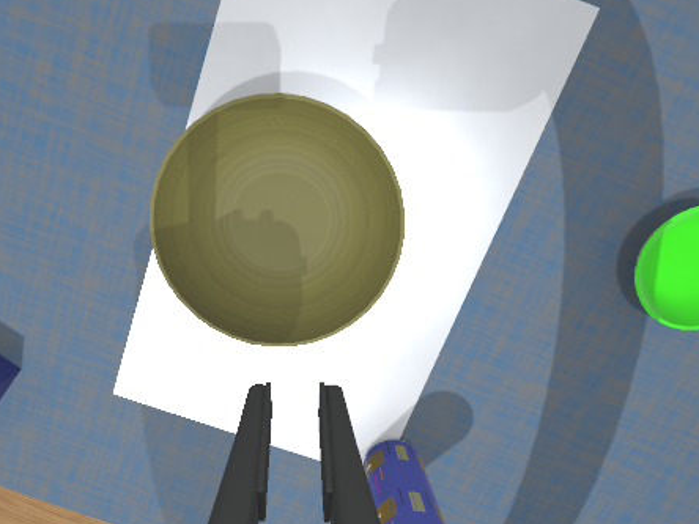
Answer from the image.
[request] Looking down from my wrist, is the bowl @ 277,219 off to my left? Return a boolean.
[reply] true
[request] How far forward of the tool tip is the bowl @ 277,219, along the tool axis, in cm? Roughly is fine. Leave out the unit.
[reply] 22
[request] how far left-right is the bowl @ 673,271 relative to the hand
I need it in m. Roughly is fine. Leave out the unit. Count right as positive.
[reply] +0.30
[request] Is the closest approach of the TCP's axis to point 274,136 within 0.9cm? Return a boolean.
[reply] false
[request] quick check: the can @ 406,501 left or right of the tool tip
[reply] right
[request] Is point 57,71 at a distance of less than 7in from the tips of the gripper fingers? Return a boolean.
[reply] false
